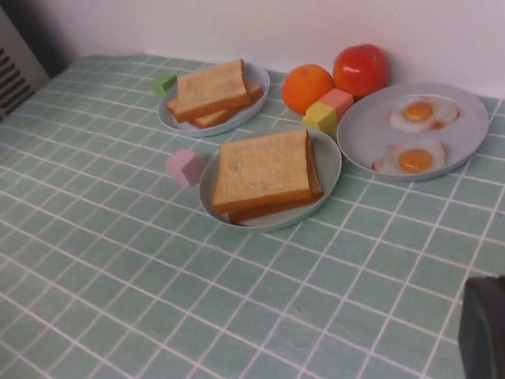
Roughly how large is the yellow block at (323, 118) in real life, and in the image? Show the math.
True size ≈ 4.6 cm
Edge pixels: (306, 111), (337, 124)
Size in pixels = sqrt((337 - 306)^2 + (124 - 111)^2) = 34 px
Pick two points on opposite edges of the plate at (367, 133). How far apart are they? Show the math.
True size ≈ 18.5 cm
Edge pixels: (337, 136), (488, 127)
Size in pixels = sqrt((488 - 337)^2 + (136 - 127)^2) = 151 px
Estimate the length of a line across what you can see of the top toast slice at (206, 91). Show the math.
True size ≈ 11.4 cm
Edge pixels: (173, 100), (245, 81)
Size in pixels = sqrt((245 - 173)^2 + (100 - 81)^2) = 74 px
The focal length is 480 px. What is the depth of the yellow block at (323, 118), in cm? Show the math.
Distance from the camera = focal length * true size / size in pixels = 480 * 4.6 / 34 = 64.9 cm
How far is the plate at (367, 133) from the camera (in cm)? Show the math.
Distance from the camera = focal length * true size / size in pixels = 480 * 18.5 / 151 = 58.8 cm
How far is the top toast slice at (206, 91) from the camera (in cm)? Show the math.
Distance from the camera = focal length * true size / size in pixels = 480 * 11.4 / 74 = 73.9 cm
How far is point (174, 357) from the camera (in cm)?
46.6
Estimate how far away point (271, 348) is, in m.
0.45
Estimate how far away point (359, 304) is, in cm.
46.1
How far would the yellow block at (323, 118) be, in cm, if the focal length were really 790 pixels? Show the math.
Distance from the camera = focal length * true size / size in pixels = 790 * 4.6 / 34 = 106.9 cm
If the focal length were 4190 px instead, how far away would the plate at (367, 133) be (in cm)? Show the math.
Distance from the camera = focal length * true size / size in pixels = 4190 * 18.5 / 151 = 513.3 cm
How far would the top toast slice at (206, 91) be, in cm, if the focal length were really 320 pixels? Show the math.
Distance from the camera = focal length * true size / size in pixels = 320 * 11.4 / 74 = 49.3 cm
